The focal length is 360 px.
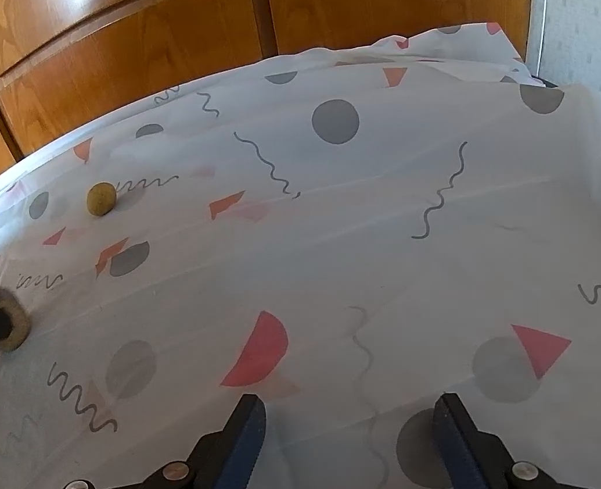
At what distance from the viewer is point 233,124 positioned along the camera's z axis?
255 mm

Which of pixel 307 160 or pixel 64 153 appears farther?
pixel 64 153

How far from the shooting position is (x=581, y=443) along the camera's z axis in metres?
0.082

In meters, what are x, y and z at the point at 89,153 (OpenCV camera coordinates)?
(-0.213, -0.099, 0.307)

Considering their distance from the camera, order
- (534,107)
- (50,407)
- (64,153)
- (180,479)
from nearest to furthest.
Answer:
(180,479) → (50,407) → (534,107) → (64,153)

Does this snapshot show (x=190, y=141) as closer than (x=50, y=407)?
No

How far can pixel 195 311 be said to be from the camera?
164 millimetres

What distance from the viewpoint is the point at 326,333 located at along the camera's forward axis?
0.142m

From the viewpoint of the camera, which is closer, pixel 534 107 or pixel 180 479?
pixel 180 479

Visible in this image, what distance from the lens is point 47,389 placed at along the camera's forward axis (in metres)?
0.146

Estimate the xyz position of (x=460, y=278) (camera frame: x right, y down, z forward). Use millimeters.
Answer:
(72, 14, 150)

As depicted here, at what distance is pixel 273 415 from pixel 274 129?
18.9cm

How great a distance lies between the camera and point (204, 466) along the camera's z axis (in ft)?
0.230

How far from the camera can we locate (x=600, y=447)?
0.257 ft

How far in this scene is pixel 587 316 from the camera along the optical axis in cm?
12.0

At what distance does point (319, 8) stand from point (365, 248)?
1.179ft

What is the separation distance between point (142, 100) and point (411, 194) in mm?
367

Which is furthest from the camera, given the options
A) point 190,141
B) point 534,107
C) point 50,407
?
point 190,141

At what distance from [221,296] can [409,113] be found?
0.156m

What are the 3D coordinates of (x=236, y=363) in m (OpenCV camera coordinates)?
(-0.027, 0.047, 0.139)

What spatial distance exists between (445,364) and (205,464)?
0.094 metres

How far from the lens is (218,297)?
168 millimetres

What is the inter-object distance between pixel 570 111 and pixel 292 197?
7.37 inches
